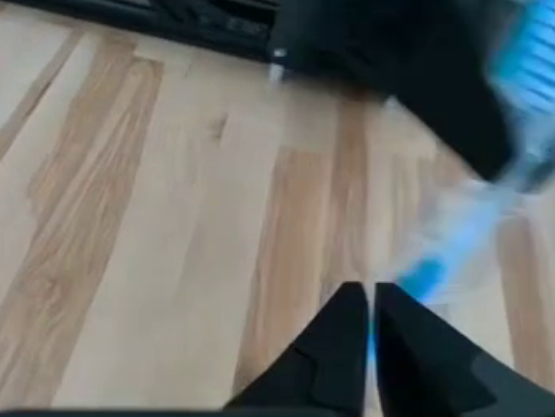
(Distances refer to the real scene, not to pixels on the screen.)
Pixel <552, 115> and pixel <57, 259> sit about 292 millimetres from each other.
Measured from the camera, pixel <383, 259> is 360 millimetres away.
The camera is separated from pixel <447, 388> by 61 millimetres.
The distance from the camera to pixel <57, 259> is 322 millimetres.
